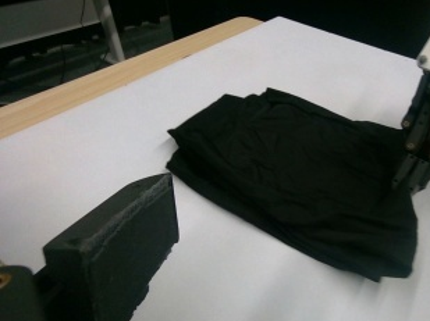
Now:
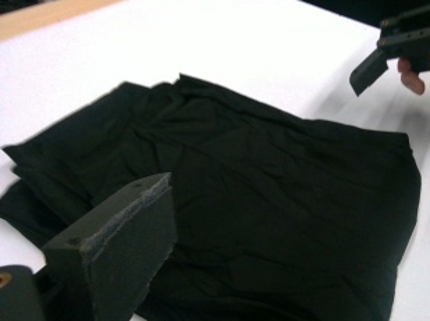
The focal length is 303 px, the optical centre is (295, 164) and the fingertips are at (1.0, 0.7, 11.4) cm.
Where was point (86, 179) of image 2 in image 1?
[220, 150]
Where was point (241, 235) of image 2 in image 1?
[324, 188]
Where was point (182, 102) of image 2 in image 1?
[270, 106]
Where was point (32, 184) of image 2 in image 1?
[189, 150]
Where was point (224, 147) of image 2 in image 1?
[305, 136]
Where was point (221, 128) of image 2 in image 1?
[300, 123]
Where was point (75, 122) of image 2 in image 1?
[202, 118]
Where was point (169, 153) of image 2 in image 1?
[268, 137]
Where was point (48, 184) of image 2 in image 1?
[199, 150]
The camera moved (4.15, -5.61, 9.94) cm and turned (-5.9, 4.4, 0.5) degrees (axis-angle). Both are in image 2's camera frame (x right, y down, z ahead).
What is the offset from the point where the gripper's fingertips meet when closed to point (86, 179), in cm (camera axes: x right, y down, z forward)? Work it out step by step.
Same point in image 1: (220, 150)
Lens distortion: small
Without the rotation = (220, 150) rotated by (5.9, -4.4, -0.5) degrees = (194, 119)
Disparity in x = 194 - 86 = 108 px
Pixels from centre = 194 - 295 = -101 px
Depth = (focal length * move right - pixels from centre * move ahead) / disparity = (303 * 4.15 - (-101) * 9.94) / 108 = (1257.45 - (-1003.94)) / 108 = 2261.39 / 108 = 20.9 cm
Right of the camera: about -14.6 cm
Down from the camera: about 1.1 cm
Offset = (right, down, depth) - fingertips = (-14.6, 1.1, 20.9) - (1.0, 0.7, 11.4) = (-15.6, 0.4, 9.5) cm
Between the fingers? no
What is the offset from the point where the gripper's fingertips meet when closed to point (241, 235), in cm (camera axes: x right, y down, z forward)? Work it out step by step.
Same point in image 1: (324, 188)
Lens distortion: small
Without the rotation = (324, 188) rotated by (5.9, -4.4, -0.5) degrees = (301, 157)
Disparity in y = 157 - 235 = -78 px
Pixels from centre = 157 - 164 = -7 px
Depth = (focal length * move down - pixels from centre * move ahead) / disparity = (303 * (-5.61) - (-7) * 9.94) / (-78) = (-1699.83 - (-69.58)) / (-78) = -1630.25 / (-78) = 20.9 cm
Right of the camera = (x - centre x) * depth / focal length = (241 - 295) * 20.9 / 303 = -3.7 cm
Down from the camera = (y - centre y) * depth / focal length = (235 - 164) * 20.9 / 303 = 4.9 cm
Offset = (right, down, depth) - fingertips = (-3.7, 4.9, 20.9) - (1.0, 0.7, 11.4) = (-4.7, 4.2, 9.5) cm
Between the fingers? no
